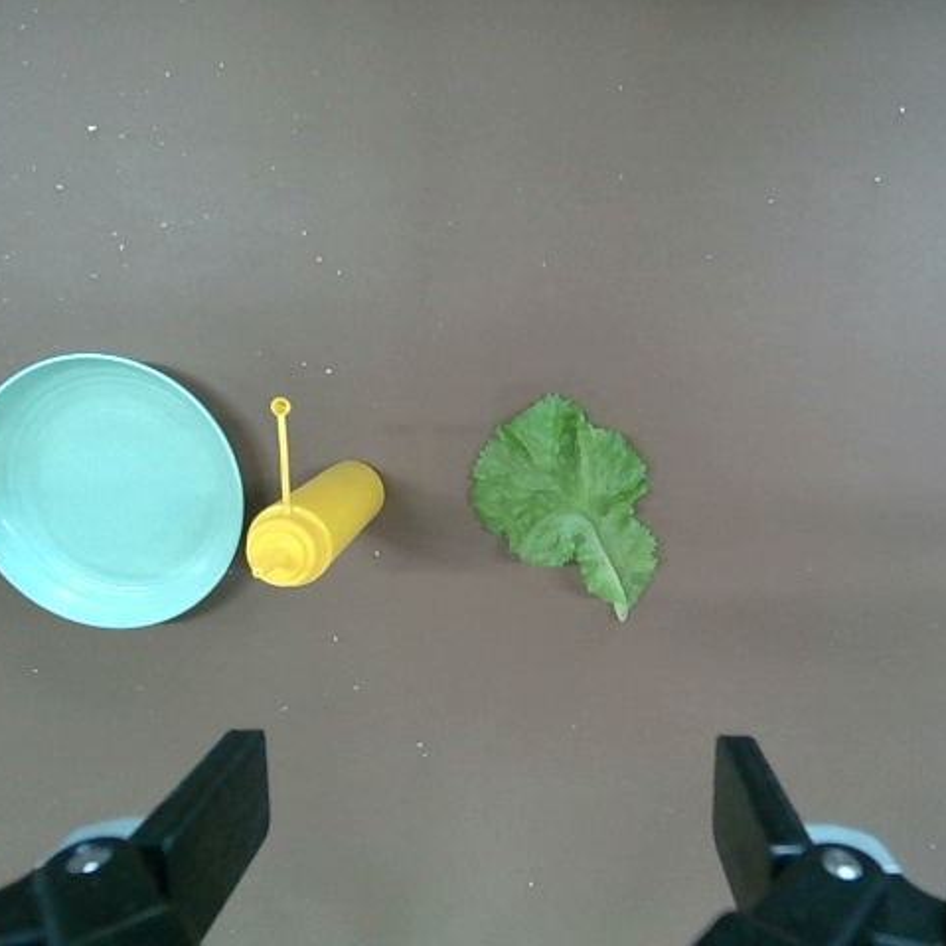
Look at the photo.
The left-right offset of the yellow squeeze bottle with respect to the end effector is 0.121m left.
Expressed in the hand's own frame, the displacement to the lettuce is 0.021m right, 0.011m up and 0.387m forward.
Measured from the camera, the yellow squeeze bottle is 0.412m away.
